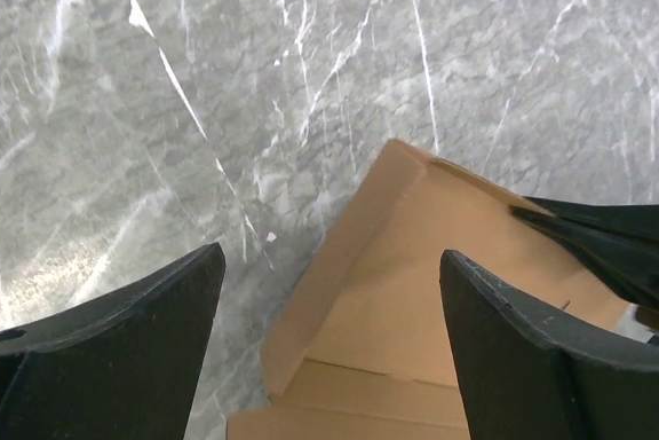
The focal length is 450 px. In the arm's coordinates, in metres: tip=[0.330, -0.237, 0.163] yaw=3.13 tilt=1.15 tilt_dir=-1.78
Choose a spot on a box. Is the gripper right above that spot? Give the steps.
Box: pixel (357, 362)
Where the gripper would land: (243, 279)
Error right in the picture ≈ 0.064 m
Error up in the picture ≈ -0.048 m
Picture right, in the arm's axes = (cos(yaw), sin(yaw)) = (cos(3.13), sin(3.13)) = (-1.000, 0.012)
Picture up, in the arm's axes = (-sin(yaw), cos(yaw)) = (-0.012, -1.000)
Move = error right × picture right + error up × picture up = 0.064 × (-1.000, 0.012) + (-0.048) × (-0.012, -1.000) = (-0.063, 0.049) m
Goal = tip + move = (0.330, -0.237) + (-0.063, 0.049) = (0.267, -0.188) m
Length of the move = √((-0.063)² + 0.049²) = 0.080 m
Lined up (within 0.02 m)? 0.080 ≥ 0.02, so no
